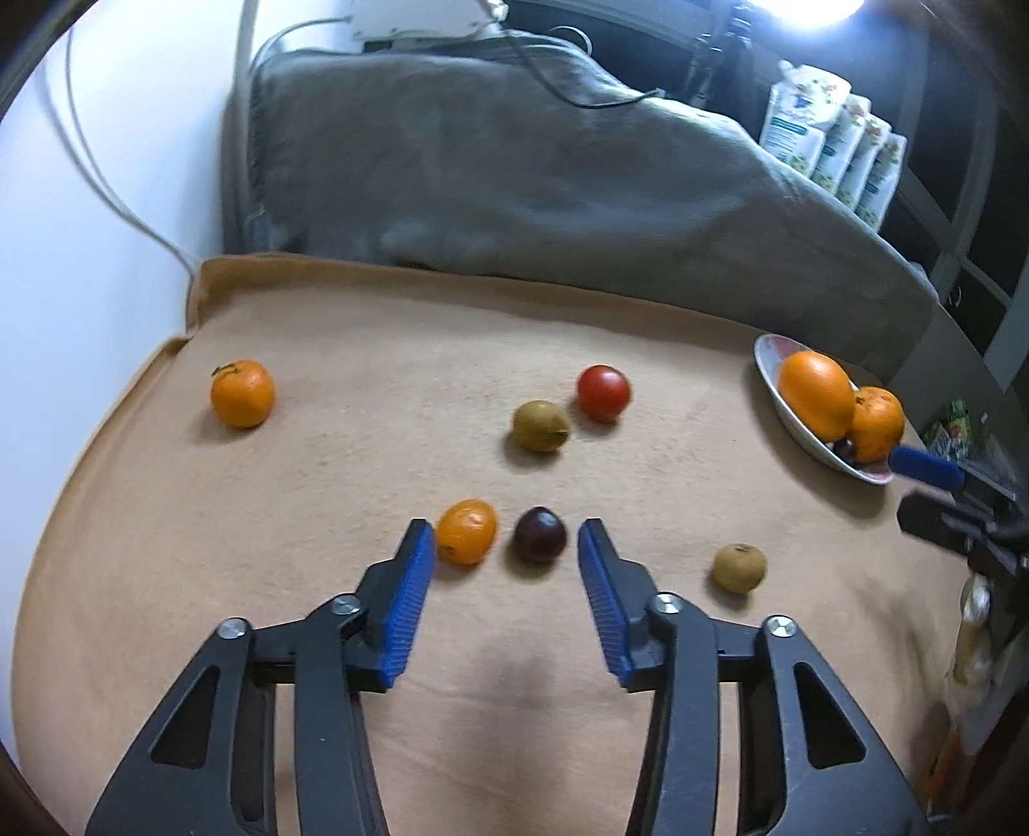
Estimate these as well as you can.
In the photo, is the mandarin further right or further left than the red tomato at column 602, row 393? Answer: left
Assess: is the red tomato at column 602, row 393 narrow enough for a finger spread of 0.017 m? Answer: No
